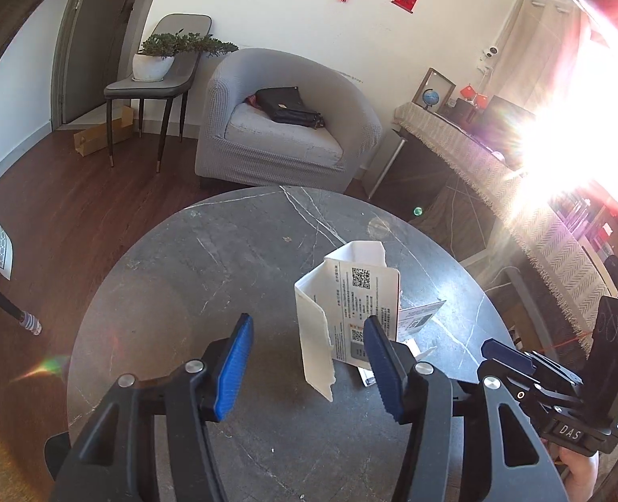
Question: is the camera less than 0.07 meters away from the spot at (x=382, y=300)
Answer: No.

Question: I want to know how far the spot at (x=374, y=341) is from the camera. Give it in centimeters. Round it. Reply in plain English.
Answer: The distance between the lens and the spot at (x=374, y=341) is 10 centimeters.

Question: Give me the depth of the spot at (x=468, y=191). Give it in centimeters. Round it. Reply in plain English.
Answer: The z-distance from the camera to the spot at (x=468, y=191) is 130 centimeters.

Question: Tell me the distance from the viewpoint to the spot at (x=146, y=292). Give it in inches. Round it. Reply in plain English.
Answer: The distance between the lens and the spot at (x=146, y=292) is 6 inches.

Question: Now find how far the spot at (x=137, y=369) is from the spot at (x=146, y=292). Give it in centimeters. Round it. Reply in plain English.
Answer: Straight-line distance, the spot at (x=146, y=292) to the spot at (x=137, y=369): 5 centimeters.

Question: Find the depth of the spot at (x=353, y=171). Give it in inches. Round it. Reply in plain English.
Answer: The distance between the lens and the spot at (x=353, y=171) is 40 inches.

